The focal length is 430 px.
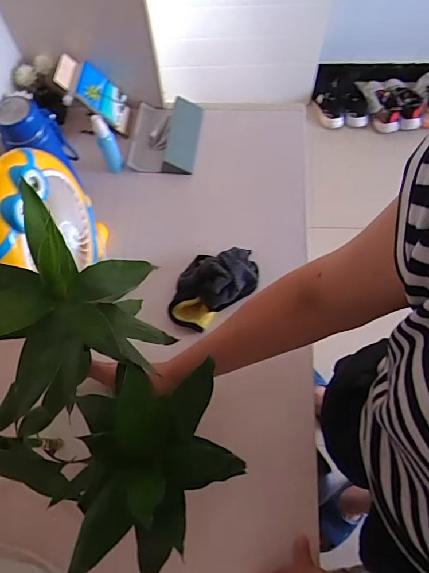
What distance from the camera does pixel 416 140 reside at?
1846mm

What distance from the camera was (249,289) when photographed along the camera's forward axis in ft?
2.301

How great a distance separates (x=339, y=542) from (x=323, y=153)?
1.392m

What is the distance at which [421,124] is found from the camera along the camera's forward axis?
180.6 centimetres

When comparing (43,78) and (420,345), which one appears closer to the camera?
(420,345)

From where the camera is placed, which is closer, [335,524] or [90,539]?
[90,539]

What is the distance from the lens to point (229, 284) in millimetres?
672

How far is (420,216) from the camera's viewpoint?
28.4 cm

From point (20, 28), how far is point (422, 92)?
5.478ft

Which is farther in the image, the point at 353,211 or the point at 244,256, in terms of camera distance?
the point at 353,211

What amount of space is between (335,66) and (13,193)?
5.824ft

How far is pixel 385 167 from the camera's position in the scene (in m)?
1.798

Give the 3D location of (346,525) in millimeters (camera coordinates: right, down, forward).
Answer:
(357, 647, 1156)

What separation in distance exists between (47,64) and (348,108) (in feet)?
4.725

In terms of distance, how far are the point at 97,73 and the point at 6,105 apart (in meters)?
0.241

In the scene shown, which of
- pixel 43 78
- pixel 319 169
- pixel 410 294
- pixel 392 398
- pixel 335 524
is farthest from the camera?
pixel 319 169

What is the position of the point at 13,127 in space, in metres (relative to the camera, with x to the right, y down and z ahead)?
(-0.299, -0.236, 0.633)

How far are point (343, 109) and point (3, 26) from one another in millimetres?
1512

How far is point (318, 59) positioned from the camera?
1837 mm

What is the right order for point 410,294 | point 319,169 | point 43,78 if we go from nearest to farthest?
point 410,294 < point 43,78 < point 319,169

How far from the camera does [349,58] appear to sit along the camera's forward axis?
72.44 inches

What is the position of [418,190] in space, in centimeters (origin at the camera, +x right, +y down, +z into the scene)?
(13.8, -6.5, 28.8)

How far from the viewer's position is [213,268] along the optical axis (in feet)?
2.197
